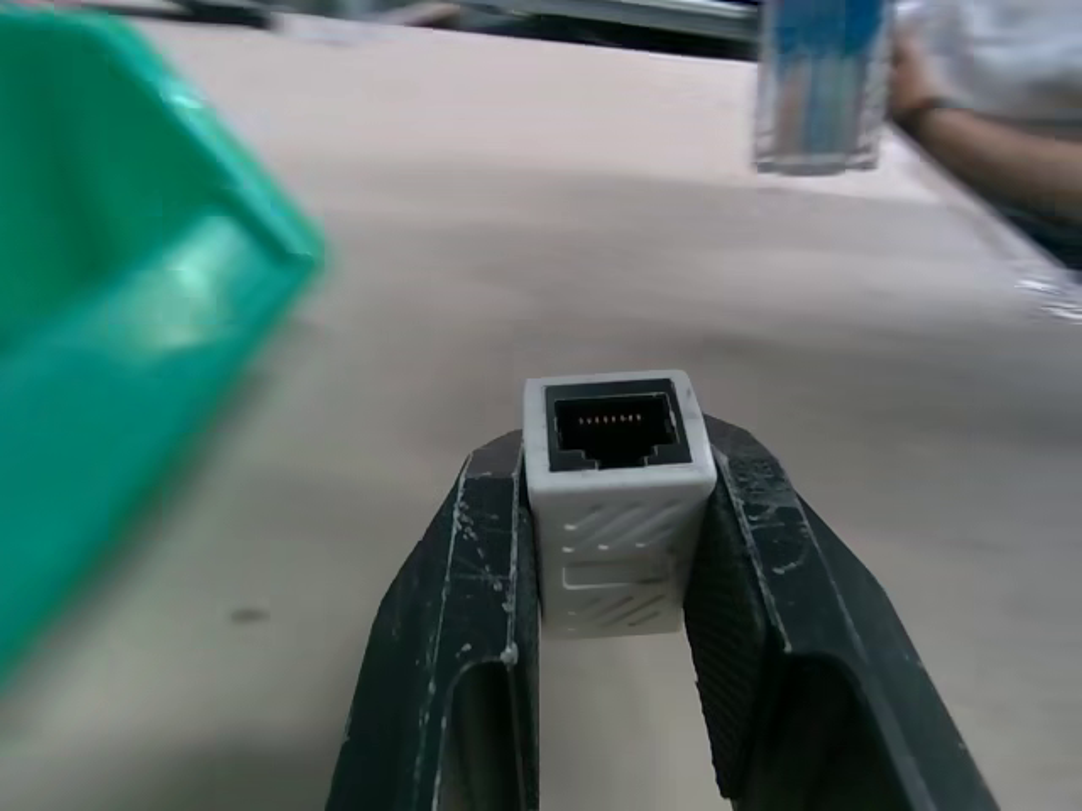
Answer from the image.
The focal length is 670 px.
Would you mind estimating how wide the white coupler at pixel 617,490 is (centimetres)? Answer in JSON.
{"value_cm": 2.0}

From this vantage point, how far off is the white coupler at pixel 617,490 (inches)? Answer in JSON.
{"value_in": 2.9}

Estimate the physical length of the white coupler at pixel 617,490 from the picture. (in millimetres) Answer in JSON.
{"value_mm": 34}

